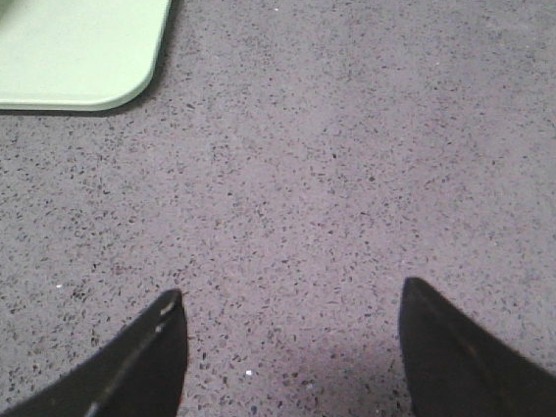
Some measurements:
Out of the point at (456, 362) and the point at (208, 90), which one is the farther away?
The point at (208, 90).
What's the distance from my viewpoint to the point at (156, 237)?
26.0 centimetres.
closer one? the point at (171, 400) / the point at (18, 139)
The point at (171, 400).
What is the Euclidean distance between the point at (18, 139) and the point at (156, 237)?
11.4 centimetres.
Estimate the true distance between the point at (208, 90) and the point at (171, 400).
24.6 centimetres.
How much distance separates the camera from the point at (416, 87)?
31.4 centimetres.
